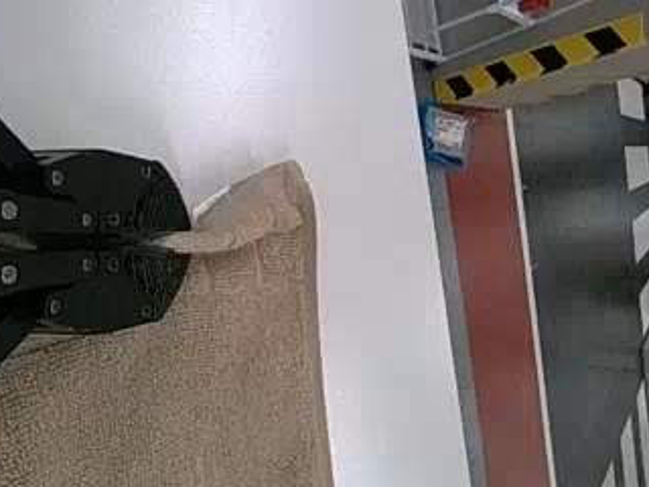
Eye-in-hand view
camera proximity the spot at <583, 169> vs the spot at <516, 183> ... the spot at <516, 183>
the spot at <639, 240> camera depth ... 5.76 m
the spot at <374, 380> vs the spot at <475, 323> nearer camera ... the spot at <374, 380>
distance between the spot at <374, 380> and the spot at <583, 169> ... 4.38 m
